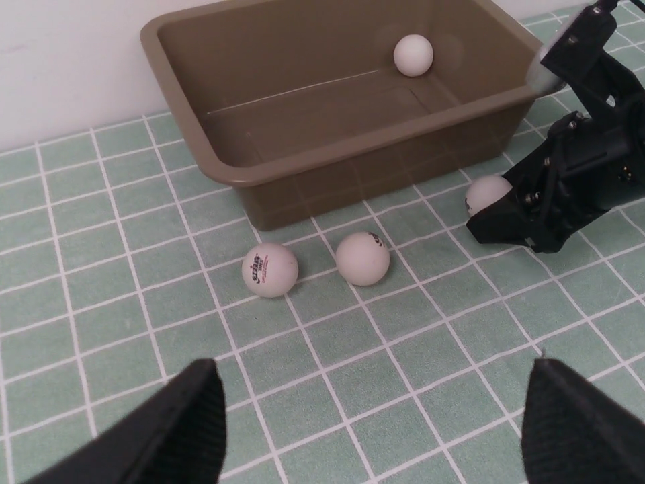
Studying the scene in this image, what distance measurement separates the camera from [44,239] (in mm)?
486

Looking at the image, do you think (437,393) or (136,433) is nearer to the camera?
(136,433)

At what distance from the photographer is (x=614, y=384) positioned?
15.47 inches

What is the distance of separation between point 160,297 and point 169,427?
14.50 inches

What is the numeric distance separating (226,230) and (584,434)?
421mm

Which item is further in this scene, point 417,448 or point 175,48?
point 175,48

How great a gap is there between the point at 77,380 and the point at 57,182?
199mm

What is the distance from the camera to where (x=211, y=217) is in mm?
500

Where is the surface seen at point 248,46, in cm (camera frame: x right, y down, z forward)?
(-6.8, -17.9, 56.6)

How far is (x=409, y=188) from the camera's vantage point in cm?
52.1

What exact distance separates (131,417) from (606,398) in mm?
74

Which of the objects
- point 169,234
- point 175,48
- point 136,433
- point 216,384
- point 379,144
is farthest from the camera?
point 175,48

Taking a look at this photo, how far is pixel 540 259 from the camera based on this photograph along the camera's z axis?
46.6cm

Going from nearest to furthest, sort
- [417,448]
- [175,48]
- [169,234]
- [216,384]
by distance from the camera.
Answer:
[216,384] → [417,448] → [169,234] → [175,48]

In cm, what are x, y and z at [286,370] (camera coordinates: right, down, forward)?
(-2.4, 8.5, 40.4)

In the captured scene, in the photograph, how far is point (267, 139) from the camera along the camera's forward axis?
56.3 cm

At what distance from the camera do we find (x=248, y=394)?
1.289 ft

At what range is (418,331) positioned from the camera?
42.2 cm

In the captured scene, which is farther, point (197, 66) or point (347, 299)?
point (197, 66)

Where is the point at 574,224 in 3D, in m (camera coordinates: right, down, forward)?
(0.168, -0.011, 0.396)

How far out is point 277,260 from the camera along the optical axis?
42.0 centimetres

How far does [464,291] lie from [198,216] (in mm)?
221

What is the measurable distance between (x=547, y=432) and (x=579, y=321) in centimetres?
35.7
